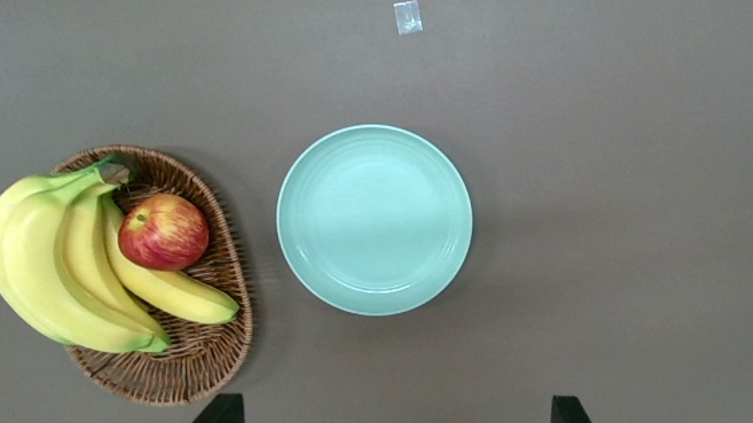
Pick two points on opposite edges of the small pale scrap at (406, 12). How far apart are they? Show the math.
Real span: about 3.1 cm
Edge pixels: (405, 1), (410, 33)
Span in the image = sqrt((410 - 405)^2 + (33 - 1)^2) = 32 px
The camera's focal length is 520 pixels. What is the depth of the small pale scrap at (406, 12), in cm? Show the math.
Depth = focal length * real span / span in the image = 520 * 3.1 / 32 = 50.4 cm
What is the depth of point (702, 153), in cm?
53.8
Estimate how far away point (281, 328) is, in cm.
57.3
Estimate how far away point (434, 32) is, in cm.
51.7
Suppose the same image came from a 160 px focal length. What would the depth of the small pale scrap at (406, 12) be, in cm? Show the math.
Depth = focal length * real span / span in the image = 160 * 3.1 / 32 = 15.5 cm
